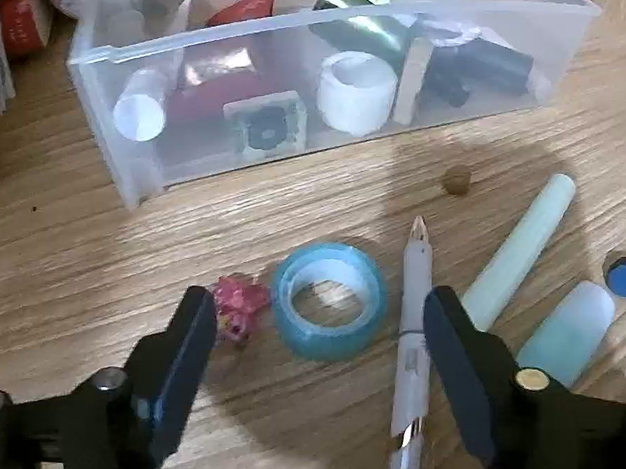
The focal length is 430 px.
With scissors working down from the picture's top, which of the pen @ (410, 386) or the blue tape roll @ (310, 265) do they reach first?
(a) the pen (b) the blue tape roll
b
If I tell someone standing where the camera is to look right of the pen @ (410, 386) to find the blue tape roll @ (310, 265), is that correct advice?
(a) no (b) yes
a
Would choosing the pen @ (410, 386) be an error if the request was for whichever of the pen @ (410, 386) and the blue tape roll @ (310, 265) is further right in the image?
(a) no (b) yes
a
